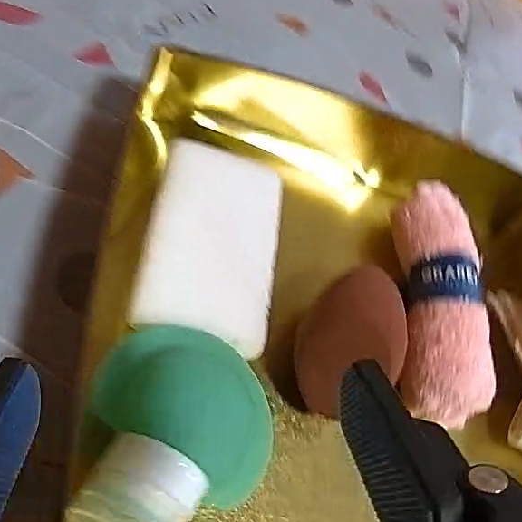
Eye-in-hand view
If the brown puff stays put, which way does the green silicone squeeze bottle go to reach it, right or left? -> Right.
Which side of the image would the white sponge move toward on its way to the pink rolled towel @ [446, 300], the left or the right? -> Right.
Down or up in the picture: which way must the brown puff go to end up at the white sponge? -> Up.
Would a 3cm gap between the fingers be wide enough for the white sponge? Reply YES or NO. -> NO.
